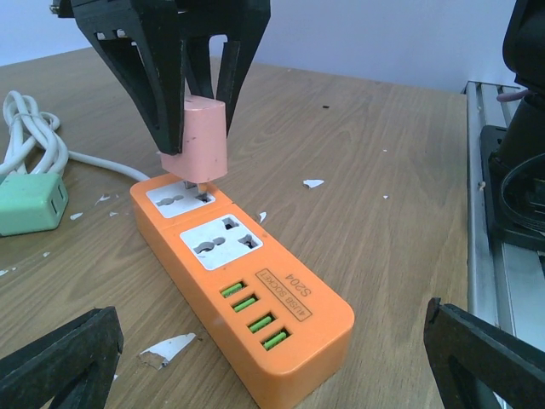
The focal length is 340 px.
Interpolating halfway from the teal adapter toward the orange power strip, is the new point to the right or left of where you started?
Right

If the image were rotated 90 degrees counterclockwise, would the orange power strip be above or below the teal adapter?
Above

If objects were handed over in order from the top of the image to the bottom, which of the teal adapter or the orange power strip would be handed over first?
The teal adapter

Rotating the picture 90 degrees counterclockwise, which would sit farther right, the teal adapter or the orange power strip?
The orange power strip

